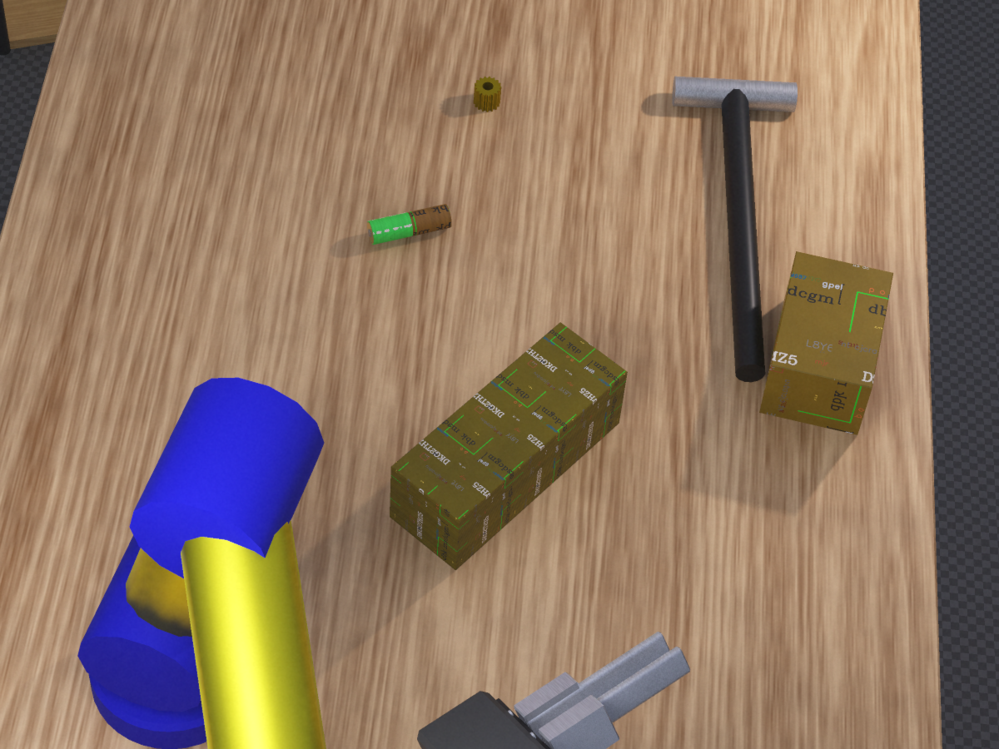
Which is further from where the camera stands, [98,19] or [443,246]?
[98,19]

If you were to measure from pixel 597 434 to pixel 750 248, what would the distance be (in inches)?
9.23

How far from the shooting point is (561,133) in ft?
6.798

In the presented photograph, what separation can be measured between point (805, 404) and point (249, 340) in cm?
45.9

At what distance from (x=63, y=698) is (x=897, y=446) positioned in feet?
2.276

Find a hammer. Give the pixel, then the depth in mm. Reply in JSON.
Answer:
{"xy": [740, 197], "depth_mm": 2004}

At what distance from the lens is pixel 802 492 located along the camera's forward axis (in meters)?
1.855

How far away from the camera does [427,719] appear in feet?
5.627

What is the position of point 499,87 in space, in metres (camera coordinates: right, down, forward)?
(0.000, -0.257, 2.072)

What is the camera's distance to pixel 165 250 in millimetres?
1967

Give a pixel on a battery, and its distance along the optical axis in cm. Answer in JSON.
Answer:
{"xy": [409, 224], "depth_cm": 197.5}

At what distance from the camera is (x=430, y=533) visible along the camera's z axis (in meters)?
1.784

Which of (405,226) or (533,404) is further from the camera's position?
(405,226)

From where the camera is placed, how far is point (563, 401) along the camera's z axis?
5.927ft

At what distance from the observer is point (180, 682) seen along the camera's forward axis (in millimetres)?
1612

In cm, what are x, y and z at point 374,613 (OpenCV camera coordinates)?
(-9.6, 18.3, 176.7)

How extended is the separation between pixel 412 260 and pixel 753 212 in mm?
298

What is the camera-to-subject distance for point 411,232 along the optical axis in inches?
77.90

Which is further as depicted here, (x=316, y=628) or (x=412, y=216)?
(x=412, y=216)
